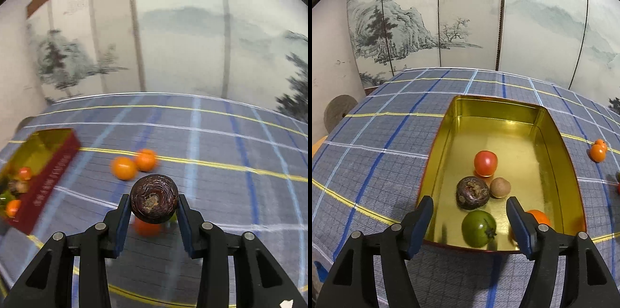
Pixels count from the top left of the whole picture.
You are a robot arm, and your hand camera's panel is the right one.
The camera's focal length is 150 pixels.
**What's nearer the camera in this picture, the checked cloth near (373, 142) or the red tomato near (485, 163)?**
the red tomato

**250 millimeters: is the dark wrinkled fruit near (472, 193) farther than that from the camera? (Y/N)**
N

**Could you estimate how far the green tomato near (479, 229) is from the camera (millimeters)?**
119 millimeters

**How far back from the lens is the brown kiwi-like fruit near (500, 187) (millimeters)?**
162 millimeters

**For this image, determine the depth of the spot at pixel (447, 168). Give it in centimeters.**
20.3 centimeters

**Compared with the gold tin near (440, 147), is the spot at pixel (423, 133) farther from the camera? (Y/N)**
Y

